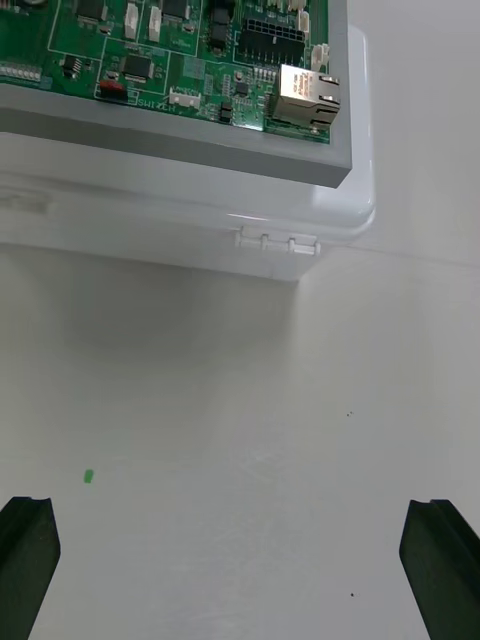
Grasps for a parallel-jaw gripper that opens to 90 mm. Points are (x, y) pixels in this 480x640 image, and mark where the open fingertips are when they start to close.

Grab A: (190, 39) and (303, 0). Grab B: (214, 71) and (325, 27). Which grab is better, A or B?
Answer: B

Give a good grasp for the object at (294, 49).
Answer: [[210, 36], [328, 51]]

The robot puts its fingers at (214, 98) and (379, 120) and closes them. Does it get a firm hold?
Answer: Yes

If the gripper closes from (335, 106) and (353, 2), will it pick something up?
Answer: No

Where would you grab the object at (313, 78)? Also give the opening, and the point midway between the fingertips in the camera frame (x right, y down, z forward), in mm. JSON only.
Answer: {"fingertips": [[215, 94], [376, 109]], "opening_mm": 71, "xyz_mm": [27, -92, 163]}

